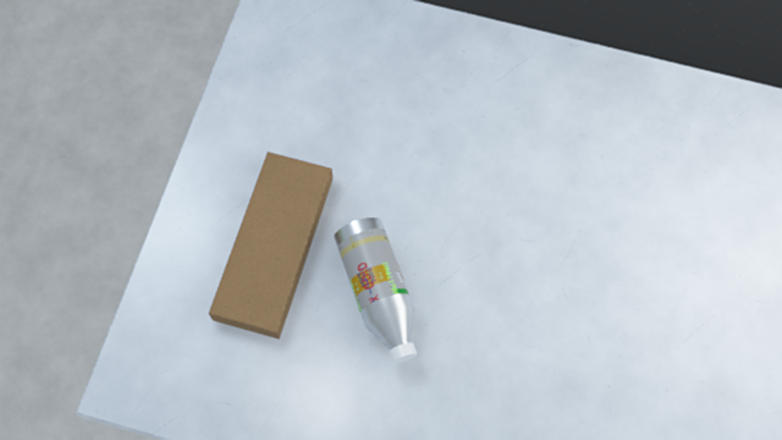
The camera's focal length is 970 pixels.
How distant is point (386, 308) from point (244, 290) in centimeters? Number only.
16.9
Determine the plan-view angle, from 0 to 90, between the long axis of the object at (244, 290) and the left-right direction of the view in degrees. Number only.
74
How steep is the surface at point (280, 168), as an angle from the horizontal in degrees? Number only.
0
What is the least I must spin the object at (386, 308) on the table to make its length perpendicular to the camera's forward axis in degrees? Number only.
71
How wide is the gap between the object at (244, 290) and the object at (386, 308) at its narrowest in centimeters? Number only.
2.8
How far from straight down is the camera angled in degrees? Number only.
22
